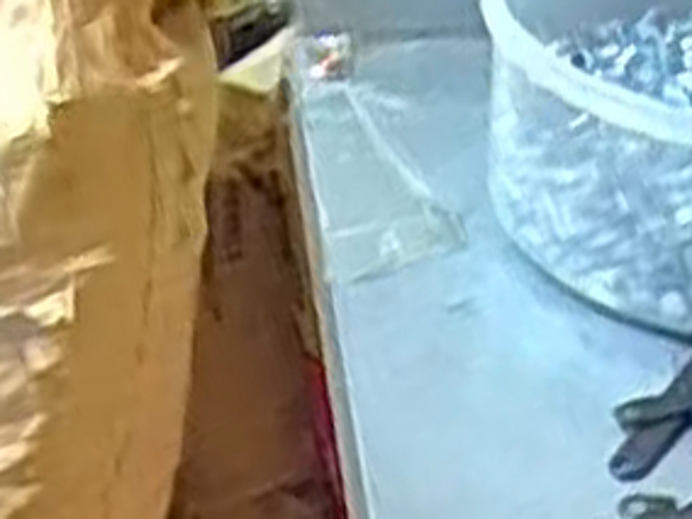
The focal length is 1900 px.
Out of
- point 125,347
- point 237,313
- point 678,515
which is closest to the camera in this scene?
point 678,515

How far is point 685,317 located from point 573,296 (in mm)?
34

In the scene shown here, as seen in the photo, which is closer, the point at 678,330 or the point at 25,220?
the point at 678,330

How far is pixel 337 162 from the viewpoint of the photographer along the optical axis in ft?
1.89

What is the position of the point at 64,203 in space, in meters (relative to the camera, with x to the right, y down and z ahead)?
(-0.180, -0.036, 1.212)

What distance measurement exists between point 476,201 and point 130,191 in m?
0.73

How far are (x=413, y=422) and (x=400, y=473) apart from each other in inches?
0.71

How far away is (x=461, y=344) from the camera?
1.625 ft

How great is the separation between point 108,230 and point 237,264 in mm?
315

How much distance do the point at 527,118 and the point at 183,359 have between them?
34.71 inches

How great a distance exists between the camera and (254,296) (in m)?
1.56

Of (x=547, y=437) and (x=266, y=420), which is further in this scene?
(x=266, y=420)

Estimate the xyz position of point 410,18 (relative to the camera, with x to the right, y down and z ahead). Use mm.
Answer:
(21, -78, 614)

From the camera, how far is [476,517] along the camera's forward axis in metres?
0.44

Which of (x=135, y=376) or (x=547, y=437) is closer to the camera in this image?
(x=547, y=437)

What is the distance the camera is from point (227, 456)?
5.049 feet

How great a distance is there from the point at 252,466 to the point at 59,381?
0.32 meters

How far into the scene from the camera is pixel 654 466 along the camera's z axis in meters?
0.46

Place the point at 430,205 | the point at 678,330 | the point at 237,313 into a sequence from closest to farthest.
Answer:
the point at 678,330, the point at 430,205, the point at 237,313

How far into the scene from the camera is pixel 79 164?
47.49 inches

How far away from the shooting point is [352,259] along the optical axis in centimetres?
52.5

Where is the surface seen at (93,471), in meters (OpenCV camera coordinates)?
(-0.178, 0.149, 1.340)

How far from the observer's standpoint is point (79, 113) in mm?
1193
